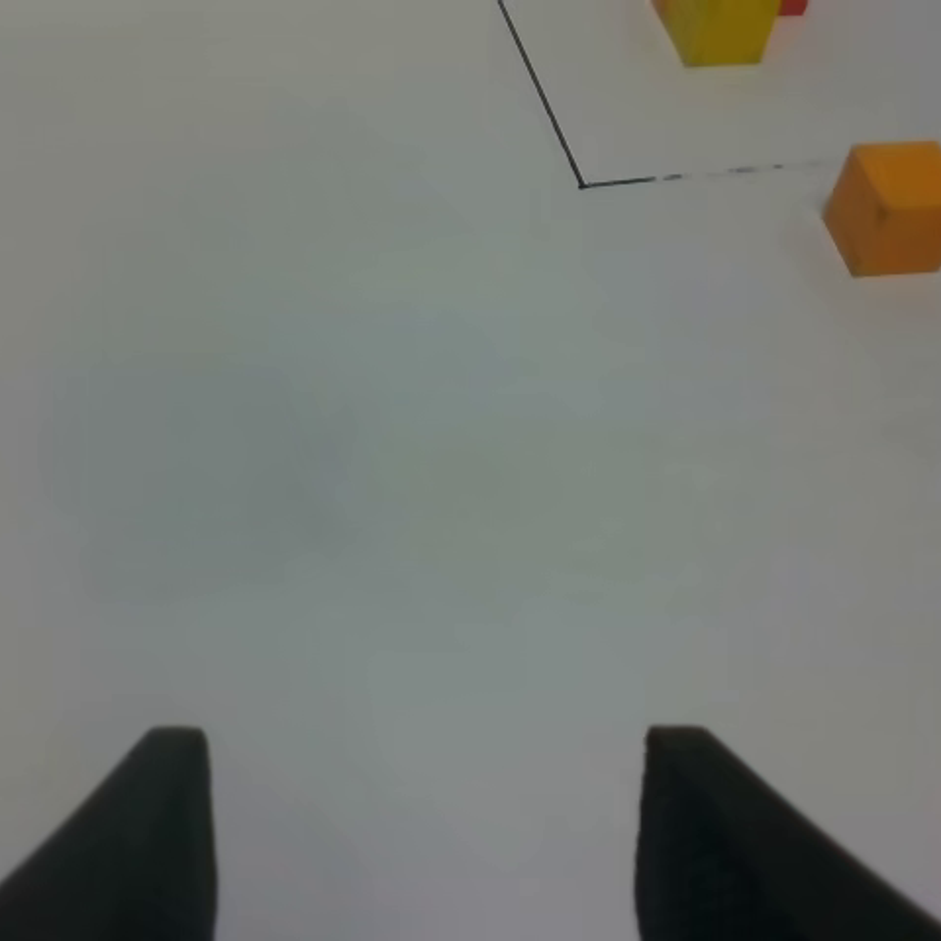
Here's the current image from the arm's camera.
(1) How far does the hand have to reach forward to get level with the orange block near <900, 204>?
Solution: 395 mm forward.
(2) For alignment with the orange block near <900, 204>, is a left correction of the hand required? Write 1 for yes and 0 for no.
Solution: 0
